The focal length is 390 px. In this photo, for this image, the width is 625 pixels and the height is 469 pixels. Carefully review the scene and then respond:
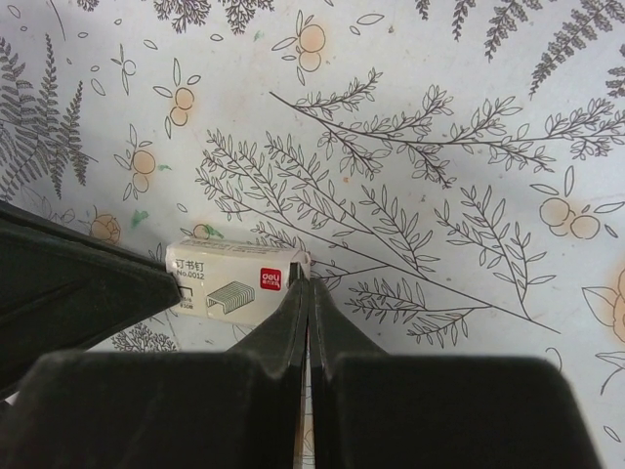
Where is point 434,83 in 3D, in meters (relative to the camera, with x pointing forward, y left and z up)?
(0.131, -0.042, 0.053)

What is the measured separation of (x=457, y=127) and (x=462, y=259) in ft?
0.15

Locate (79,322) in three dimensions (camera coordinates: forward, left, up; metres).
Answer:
(0.136, 0.084, -0.030)

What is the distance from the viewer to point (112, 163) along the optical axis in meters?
0.18

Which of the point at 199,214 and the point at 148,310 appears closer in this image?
the point at 148,310

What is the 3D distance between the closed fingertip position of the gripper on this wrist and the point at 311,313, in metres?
0.04

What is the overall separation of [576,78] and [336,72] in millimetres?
78

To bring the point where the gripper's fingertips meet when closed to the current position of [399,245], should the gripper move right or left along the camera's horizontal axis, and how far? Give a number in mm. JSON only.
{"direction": "right", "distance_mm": 35}

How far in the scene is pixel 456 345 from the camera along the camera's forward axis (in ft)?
0.48

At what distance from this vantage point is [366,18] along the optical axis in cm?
13.4

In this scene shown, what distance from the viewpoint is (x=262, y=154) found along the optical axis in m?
0.16

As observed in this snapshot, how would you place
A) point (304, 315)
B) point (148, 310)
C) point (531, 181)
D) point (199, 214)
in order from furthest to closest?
point (199, 214)
point (148, 310)
point (531, 181)
point (304, 315)

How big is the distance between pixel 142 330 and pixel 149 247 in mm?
47

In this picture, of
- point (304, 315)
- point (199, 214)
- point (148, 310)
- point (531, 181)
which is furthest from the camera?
point (199, 214)

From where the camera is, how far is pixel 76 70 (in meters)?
0.18

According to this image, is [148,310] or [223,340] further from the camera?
[223,340]

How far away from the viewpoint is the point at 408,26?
0.13m

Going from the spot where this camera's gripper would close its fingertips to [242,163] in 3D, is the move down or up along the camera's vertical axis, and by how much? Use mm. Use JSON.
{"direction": "up", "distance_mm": 51}

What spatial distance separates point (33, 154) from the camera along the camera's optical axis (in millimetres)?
199

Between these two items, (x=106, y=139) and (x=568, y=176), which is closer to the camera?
(x=568, y=176)

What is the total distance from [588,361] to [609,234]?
4.5cm

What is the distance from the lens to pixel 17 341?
0.12m

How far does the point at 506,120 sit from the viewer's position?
127mm

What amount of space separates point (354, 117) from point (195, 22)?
0.253 feet

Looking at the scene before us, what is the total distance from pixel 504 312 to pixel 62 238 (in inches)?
6.29

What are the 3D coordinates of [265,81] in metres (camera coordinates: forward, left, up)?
(0.151, 0.019, 0.062)

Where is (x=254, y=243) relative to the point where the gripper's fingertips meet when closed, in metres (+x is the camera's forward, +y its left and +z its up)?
(0.018, 0.024, 0.017)
